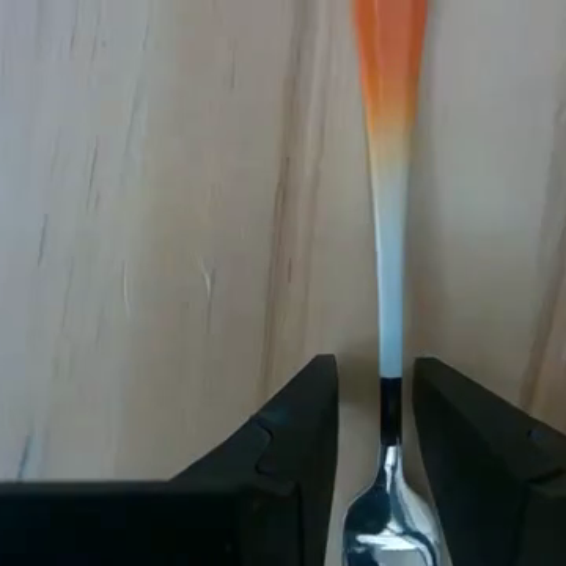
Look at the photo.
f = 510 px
whats the distance gripper tips -> the orange-handled utensil at pixel (387, 236)
(A) 18 mm
(B) 32 mm
B
